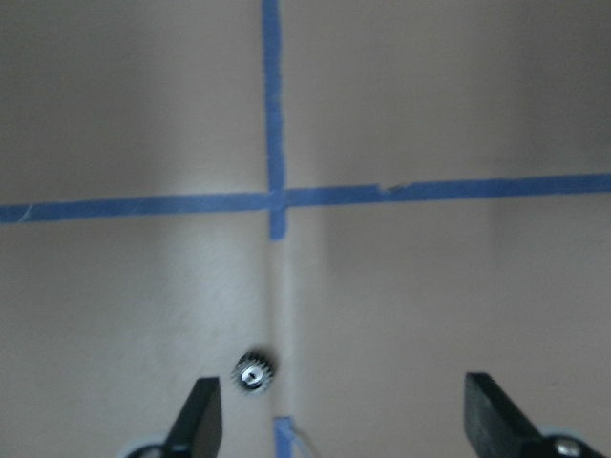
Does a 4cm opening suffice to grasp the small black toothed bearing gear across its width?
Answer: yes
Checking: how far is the small black toothed bearing gear from my camera right now? Answer in centimeters. Round it.
Answer: 25
